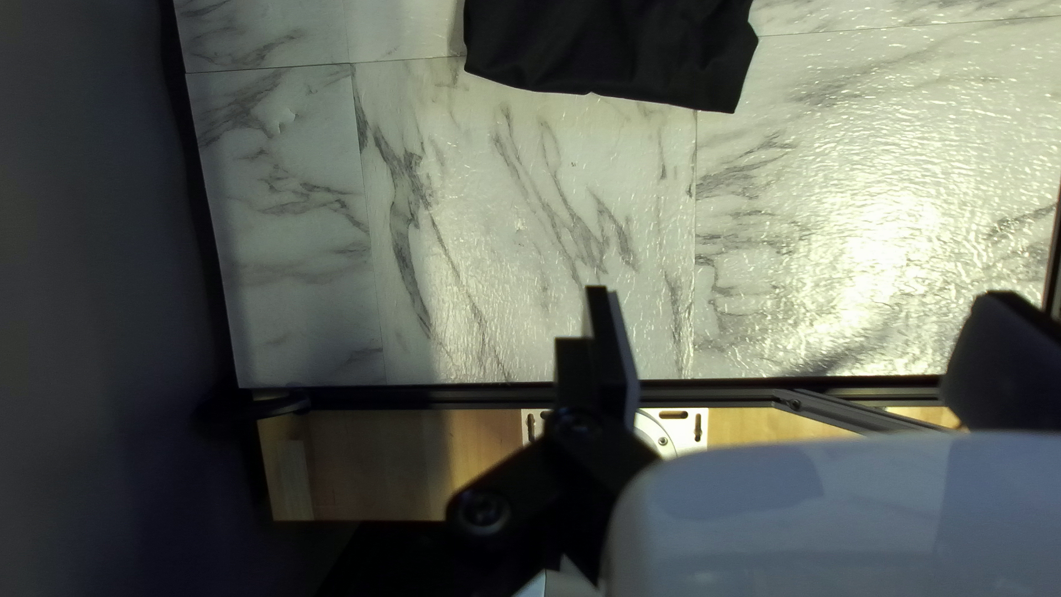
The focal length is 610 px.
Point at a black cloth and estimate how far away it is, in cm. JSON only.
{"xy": [654, 50], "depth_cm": 48.9}
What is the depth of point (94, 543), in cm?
48.0
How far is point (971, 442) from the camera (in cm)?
8.4
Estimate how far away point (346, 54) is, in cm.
54.1
